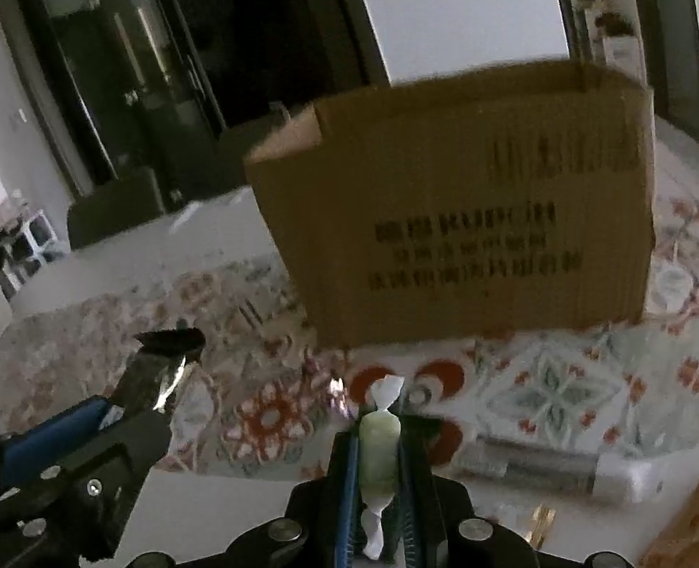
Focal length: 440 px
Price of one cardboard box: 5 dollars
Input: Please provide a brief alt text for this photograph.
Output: A robotic gripper holds a small wrapped item above a patterned table, with an open cardboard box behind it.
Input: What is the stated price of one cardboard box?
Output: The stated price of one cardboard box is 5 dollars.
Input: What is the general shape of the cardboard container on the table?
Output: Rectangular box with an open top
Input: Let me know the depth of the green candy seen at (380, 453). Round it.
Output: about 11 centimeters
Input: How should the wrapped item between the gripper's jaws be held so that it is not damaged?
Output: It should be gripped gently around its middle, with only enough force to keep it from slipping.
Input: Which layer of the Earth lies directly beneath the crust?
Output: The mantle lies directly beneath the Earth's crust.
